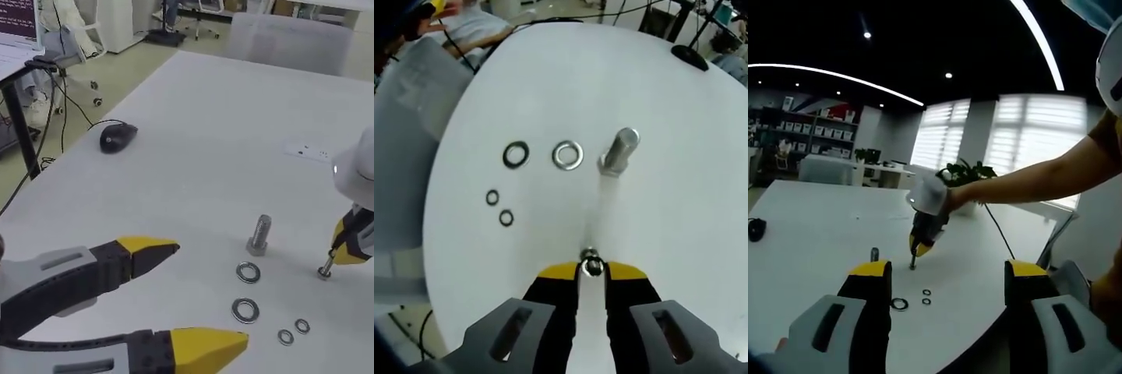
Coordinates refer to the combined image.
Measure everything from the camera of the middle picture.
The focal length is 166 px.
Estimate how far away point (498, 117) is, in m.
0.187
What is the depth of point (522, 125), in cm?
18.6
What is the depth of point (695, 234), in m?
0.176
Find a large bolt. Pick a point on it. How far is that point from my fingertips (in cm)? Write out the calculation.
Where the fingertips would meet: at (591, 265), depth ~ 12.5 cm
Large bolt: at (619, 152), depth ~ 13.3 cm
Ahead = object depth - fingertip depth = 13.3 - 12.5 = 0.8 cm
Right of the fingertips ~ 2.4 cm
Down from the fingertips ~ -9.4 cm
Distance = sqrt(ahead**2 + right**2 + down**2) = sqrt(0.8**2 + 2.4**2 + (-9.4)**2) = 9.7 cm
